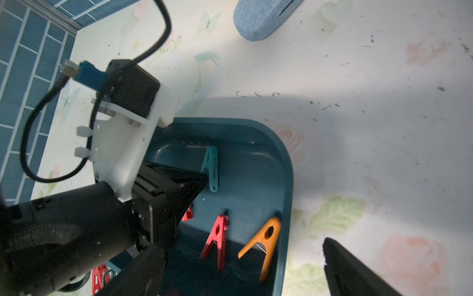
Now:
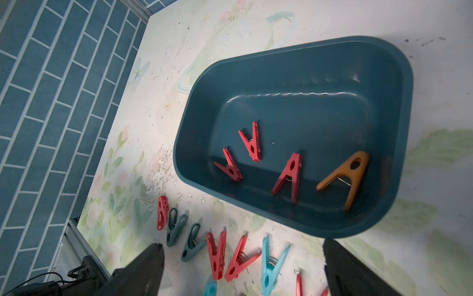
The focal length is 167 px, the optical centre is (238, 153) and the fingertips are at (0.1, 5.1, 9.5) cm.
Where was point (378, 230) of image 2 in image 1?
[292, 293]
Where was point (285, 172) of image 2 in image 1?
[211, 237]
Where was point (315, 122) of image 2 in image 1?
[238, 180]
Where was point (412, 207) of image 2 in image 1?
[316, 272]
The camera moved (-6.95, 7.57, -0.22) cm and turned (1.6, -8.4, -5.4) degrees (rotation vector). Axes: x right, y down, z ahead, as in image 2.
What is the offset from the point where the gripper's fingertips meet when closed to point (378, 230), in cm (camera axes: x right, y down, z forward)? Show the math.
Same point in image 1: (292, 293)
Lens distortion: small
Corrected for the turn = (292, 293) rotated by (-1.6, 8.4, 5.4) degrees = (307, 315)
Disparity in y = 315 - 230 = 85 px
Pixels from centre = 315 - 153 = 162 px
Depth = (focal length × move down - pixels from centre × move ahead) / disparity = (167 × 7.57 - 162 × (-0.22)) / 85 = (1264.19 - (-35.64)) / 85 = 1299.83 / 85 = 15.3 cm
Right of the camera ≈ 12.9 cm
Down from the camera ≈ 6.6 cm
Offset = (right, down, depth) - fingertips = (12.9, 6.6, 15.3) - (0.1, 5.1, 9.5) = (12.8, 1.5, 5.8) cm
Between the fingers? no
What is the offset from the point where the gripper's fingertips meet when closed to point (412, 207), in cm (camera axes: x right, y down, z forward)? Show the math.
Same point in image 1: (316, 272)
Lens distortion: small
Corrected for the turn = (316, 272) rotated by (-1.6, 8.4, 5.4) degrees = (337, 298)
Disparity in y = 298 - 207 = 91 px
Pixels from centre = 298 - 153 = 145 px
Depth = (focal length × move down - pixels from centre × move ahead) / disparity = (167 × 7.57 - 145 × (-0.22)) / 91 = (1264.19 - (-31.9)) / 91 = 1296.09 / 91 = 14.2 cm
Right of the camera ≈ 14.9 cm
Down from the camera ≈ 4.3 cm
Offset = (right, down, depth) - fingertips = (14.9, 4.3, 14.2) - (0.1, 5.1, 9.5) = (14.8, -0.8, 4.7) cm
Between the fingers? no
